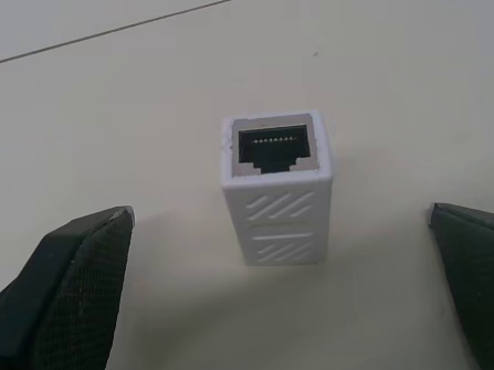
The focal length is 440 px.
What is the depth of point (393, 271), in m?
0.103
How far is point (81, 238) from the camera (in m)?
0.074
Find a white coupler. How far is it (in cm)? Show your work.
Position in the image: (277, 186)
Edge pixels: (225, 195), (331, 185)
Size in the image = sqrt((331 - 225)^2 + (195 - 185)^2) = 106 px
Actual size ≈ 2.1 cm
Distance from the camera = focal length * actual size / size in the image = 440 * 2.1 / 106 = 8.7 cm
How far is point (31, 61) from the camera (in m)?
0.168
